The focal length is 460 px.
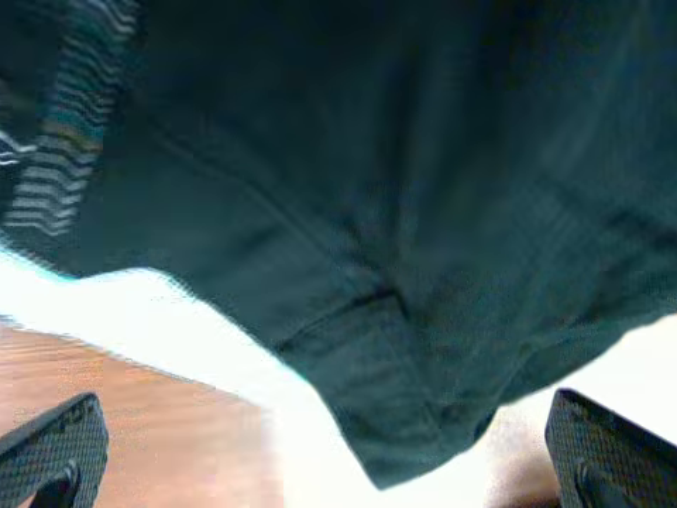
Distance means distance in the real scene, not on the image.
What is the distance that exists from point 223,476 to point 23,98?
183mm

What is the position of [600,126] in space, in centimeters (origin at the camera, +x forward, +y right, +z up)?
(15.0, 8.5, 4.2)

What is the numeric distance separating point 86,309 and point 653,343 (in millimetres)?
291

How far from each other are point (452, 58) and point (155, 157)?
81 mm

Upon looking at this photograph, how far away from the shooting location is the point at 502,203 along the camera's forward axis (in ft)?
0.509

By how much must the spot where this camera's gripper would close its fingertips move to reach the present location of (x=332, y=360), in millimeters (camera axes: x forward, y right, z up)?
(83, 0, -7)

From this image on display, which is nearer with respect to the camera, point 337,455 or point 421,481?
point 337,455

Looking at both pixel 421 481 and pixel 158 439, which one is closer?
pixel 158 439

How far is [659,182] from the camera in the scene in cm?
17.5

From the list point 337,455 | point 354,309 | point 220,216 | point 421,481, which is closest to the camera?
point 220,216

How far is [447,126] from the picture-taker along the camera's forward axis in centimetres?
13.3

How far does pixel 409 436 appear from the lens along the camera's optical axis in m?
0.194

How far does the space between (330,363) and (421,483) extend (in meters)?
0.163

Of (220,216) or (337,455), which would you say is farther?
(337,455)

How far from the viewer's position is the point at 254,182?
12.5cm

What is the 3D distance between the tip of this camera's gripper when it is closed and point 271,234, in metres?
0.060

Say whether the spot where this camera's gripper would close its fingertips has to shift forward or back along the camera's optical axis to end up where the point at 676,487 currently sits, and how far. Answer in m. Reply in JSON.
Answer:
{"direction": "back", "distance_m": 0.033}

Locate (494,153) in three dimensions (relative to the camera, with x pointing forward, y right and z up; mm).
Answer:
(143, 48, 31)

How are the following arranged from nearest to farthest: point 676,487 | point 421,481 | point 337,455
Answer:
point 676,487, point 337,455, point 421,481

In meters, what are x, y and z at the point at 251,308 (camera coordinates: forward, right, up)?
(0.153, -0.029, -0.018)

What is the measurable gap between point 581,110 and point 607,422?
10.4cm

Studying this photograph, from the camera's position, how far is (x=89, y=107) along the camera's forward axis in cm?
10.2

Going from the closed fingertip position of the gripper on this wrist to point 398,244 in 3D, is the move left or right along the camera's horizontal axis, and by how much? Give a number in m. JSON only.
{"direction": "right", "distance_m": 0.023}

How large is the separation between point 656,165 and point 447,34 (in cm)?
10.6

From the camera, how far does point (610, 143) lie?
156 millimetres

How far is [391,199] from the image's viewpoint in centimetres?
14.3

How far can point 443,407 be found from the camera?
0.191 meters
